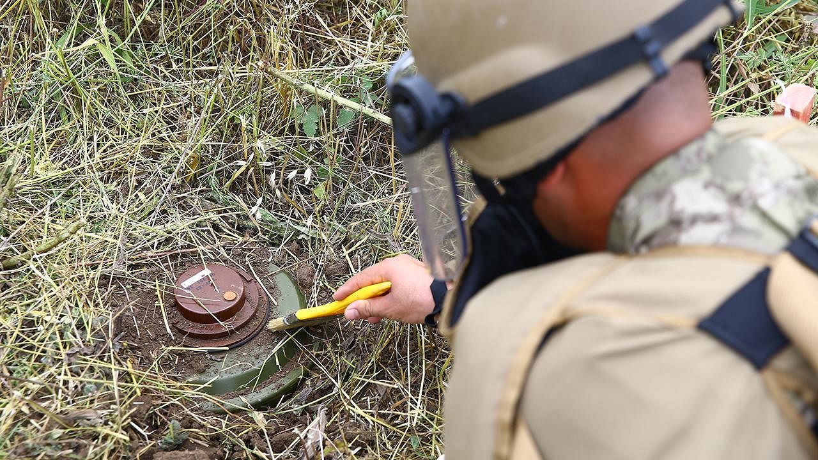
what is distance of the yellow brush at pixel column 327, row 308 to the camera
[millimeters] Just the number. 1349
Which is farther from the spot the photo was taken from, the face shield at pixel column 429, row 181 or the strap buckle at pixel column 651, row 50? face shield
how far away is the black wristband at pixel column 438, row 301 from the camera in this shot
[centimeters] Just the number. 127.6
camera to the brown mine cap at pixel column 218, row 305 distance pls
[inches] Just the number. 54.1
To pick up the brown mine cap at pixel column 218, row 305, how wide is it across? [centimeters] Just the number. 12.6
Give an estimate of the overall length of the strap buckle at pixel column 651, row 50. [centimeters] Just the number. 4.6
